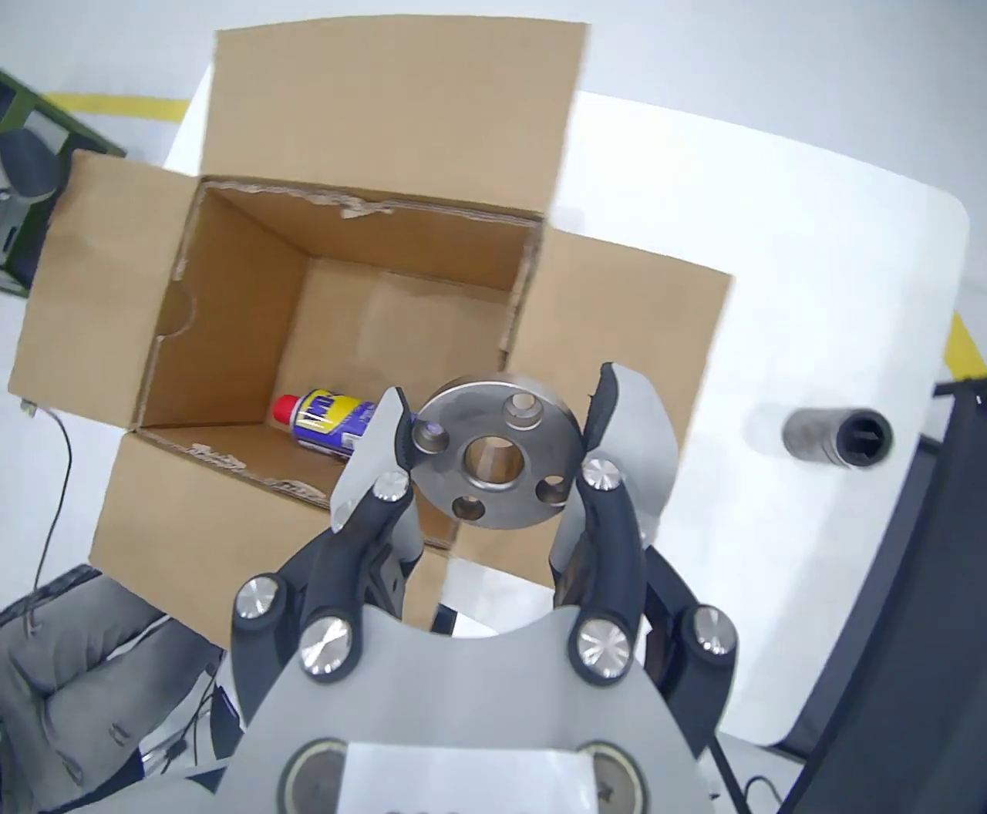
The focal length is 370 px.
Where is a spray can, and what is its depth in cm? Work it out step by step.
Pixel: (332, 420)
Edges: (310, 449), (329, 392)
Span in pixels = sqrt((329 - 310)**2 + (449 - 392)**2) = 60 px
Real span ~ 6.2 cm
Distance = focal length * real span / span in pixels = 370 * 6.2 / 60 = 38.2 cm
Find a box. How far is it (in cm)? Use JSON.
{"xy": [385, 100], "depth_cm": 25.1}
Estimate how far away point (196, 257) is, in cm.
31.6
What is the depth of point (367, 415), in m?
0.363
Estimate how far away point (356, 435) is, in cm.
35.5
